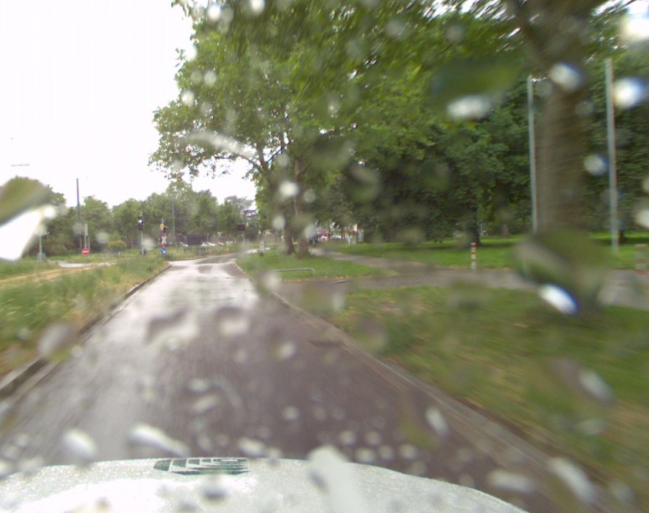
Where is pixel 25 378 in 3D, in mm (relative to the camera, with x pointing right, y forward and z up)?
(-3395, 5890, -1380)

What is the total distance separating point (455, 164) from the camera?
3496 cm

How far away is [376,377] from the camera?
6.78 metres

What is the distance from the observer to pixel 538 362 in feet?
22.0

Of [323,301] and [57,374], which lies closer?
[57,374]

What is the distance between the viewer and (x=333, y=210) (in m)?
82.1

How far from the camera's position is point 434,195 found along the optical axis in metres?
35.4

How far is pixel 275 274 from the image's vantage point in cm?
2246

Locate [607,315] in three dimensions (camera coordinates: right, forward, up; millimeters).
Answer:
(3521, 8600, -748)

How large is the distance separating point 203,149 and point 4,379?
106 feet

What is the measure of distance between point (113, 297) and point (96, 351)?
15.3ft

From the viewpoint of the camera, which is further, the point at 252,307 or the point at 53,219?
the point at 53,219

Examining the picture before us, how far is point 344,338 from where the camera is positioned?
9129 mm

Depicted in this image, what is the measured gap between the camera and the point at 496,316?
937 cm

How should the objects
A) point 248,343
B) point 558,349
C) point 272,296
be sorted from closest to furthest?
point 558,349
point 248,343
point 272,296

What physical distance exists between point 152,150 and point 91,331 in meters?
27.2

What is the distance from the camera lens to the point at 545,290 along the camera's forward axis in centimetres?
876

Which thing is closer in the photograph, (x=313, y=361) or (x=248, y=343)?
(x=313, y=361)

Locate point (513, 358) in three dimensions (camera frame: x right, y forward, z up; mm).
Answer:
(1962, 7016, -1108)

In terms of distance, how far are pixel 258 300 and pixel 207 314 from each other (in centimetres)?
311

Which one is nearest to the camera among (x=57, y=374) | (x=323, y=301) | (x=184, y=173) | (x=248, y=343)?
(x=57, y=374)

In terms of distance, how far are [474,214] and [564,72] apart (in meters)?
27.7

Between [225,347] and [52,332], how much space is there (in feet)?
8.79
